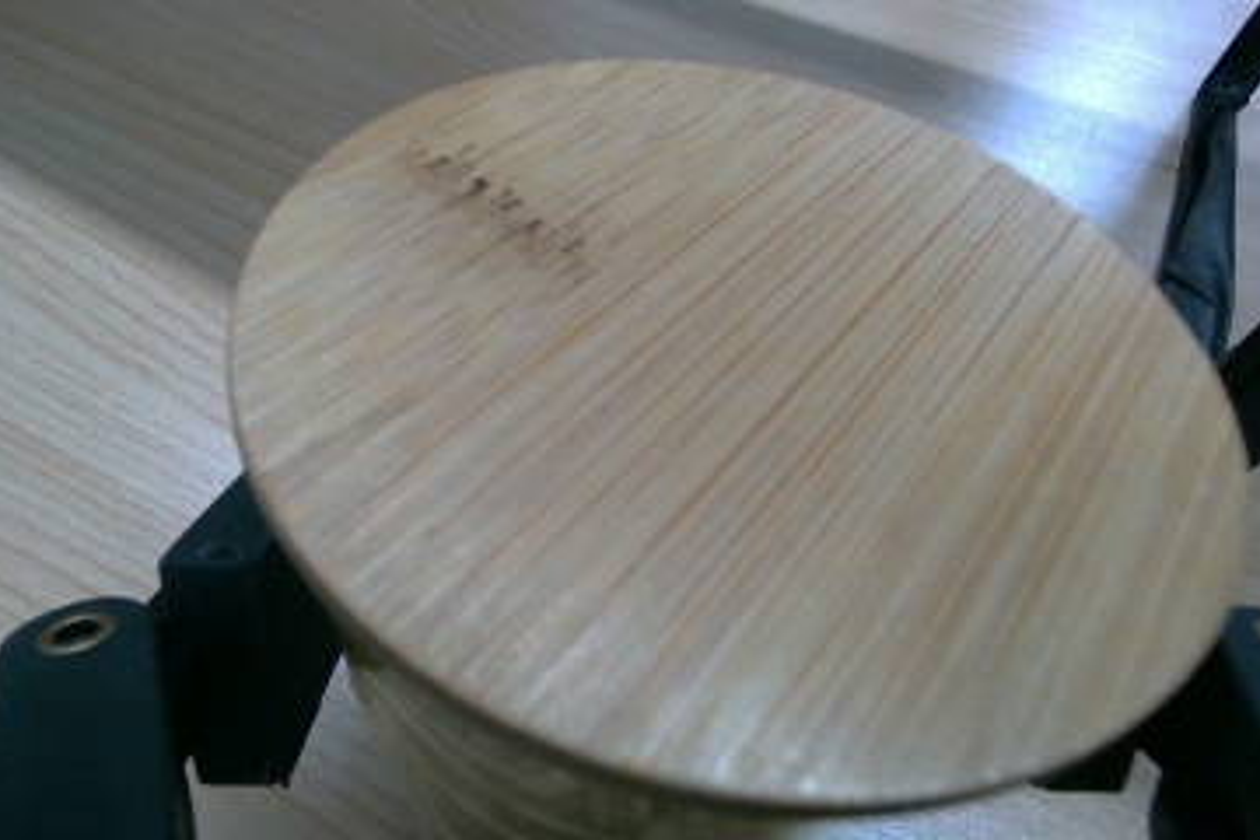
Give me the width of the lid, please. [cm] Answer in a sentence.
The real width of the lid is roughly 5.8 centimeters.
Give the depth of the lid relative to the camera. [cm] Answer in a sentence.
The lid lies at roughly 4.4 centimeters from the camera.
